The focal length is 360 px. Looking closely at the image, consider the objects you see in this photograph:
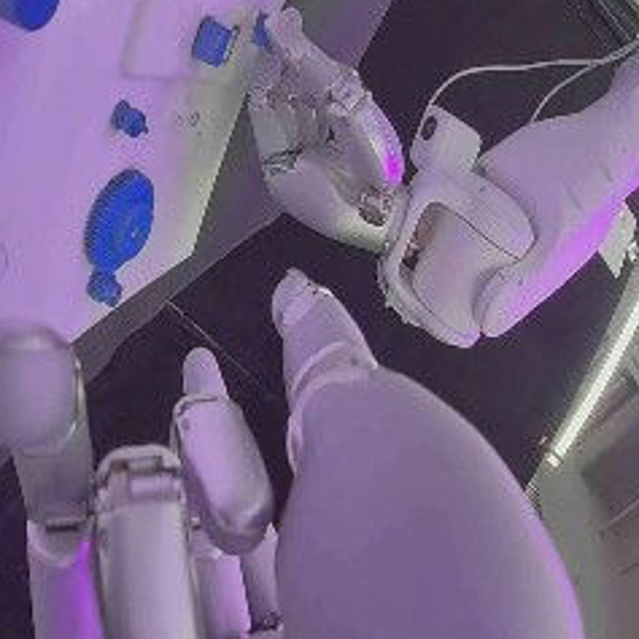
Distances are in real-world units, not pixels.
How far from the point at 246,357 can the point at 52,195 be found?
2.743 ft

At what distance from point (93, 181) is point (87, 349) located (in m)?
0.132

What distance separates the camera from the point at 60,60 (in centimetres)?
12.9

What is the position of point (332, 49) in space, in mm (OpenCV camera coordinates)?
(19, -305, 472)

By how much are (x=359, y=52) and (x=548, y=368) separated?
0.878 meters

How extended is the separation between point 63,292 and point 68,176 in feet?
0.232

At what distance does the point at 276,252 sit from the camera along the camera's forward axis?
3.224ft

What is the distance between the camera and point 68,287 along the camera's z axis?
0.214m

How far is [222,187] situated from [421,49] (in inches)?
18.63

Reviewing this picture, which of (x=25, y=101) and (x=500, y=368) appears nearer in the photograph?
(x=25, y=101)

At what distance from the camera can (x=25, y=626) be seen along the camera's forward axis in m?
0.416

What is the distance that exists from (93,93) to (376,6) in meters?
0.519

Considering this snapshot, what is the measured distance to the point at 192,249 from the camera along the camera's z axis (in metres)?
0.409

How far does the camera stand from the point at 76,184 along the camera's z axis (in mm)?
181

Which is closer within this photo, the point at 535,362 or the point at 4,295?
the point at 4,295

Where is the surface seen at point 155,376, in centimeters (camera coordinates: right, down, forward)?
(-40.7, 10.2, 84.2)

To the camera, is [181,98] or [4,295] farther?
[181,98]

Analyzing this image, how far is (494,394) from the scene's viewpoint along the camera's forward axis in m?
0.998

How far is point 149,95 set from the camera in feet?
0.669

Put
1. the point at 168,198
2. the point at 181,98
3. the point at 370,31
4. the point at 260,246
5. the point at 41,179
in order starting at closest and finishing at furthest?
the point at 41,179 < the point at 181,98 < the point at 168,198 < the point at 370,31 < the point at 260,246

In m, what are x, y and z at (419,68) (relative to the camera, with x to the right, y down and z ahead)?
(0.185, -0.386, 0.633)

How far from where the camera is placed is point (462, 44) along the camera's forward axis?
61.0 cm

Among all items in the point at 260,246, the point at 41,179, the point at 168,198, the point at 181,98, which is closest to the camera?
the point at 41,179
